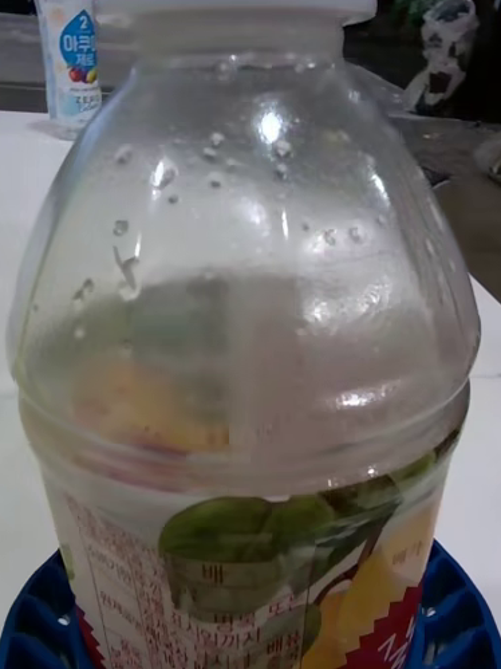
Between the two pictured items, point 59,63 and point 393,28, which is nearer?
point 59,63

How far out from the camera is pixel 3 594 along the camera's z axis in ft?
0.61

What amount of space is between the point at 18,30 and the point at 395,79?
3723 mm

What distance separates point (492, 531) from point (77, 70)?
600 mm

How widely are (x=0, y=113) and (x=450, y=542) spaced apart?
72.6cm

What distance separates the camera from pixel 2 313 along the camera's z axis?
1.097 feet

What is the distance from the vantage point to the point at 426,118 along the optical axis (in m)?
4.43

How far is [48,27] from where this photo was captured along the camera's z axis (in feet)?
1.85

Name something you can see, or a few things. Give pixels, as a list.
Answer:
- plastic bottle [251,331]

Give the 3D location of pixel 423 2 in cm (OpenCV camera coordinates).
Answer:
(135.2, -258.9, 420.9)

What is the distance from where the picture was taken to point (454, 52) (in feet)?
13.38

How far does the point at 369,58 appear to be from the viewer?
488.6 cm

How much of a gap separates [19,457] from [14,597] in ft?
0.23

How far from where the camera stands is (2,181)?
50.9 cm

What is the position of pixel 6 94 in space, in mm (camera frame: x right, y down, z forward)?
(-1508, -1479, 3278)

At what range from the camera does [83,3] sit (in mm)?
555
